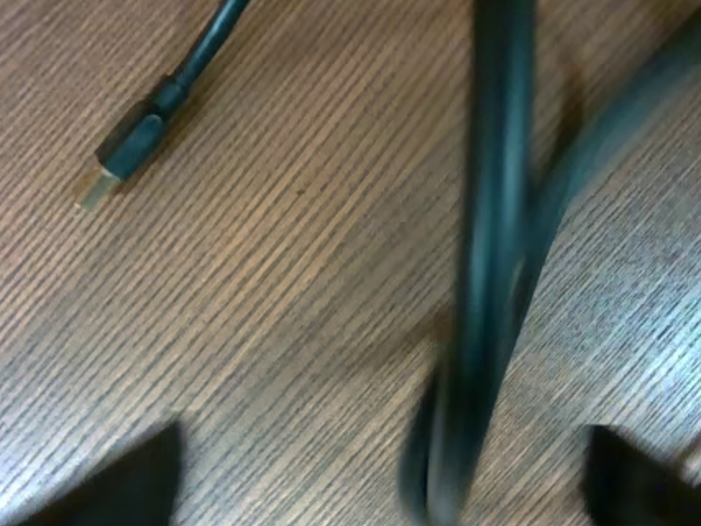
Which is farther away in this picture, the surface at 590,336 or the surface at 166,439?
The farther one is the surface at 590,336.

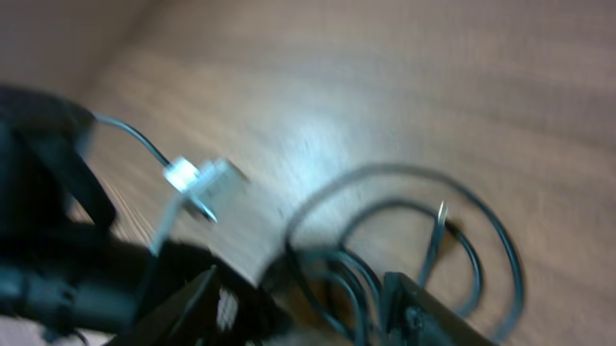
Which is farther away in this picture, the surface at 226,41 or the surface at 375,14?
The farther one is the surface at 226,41.

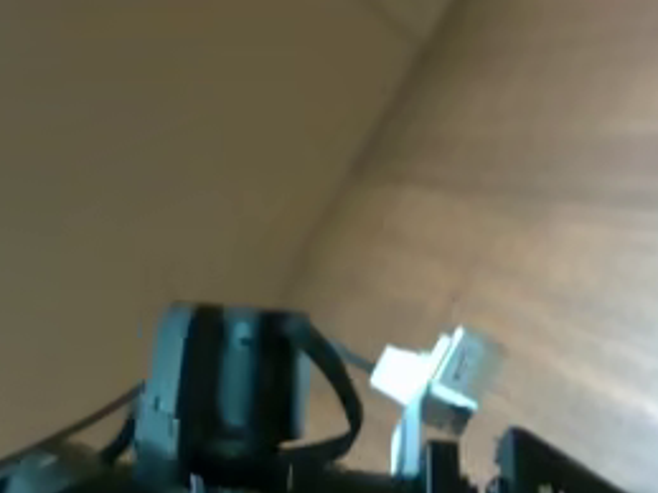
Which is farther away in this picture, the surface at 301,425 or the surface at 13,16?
The farther one is the surface at 13,16.

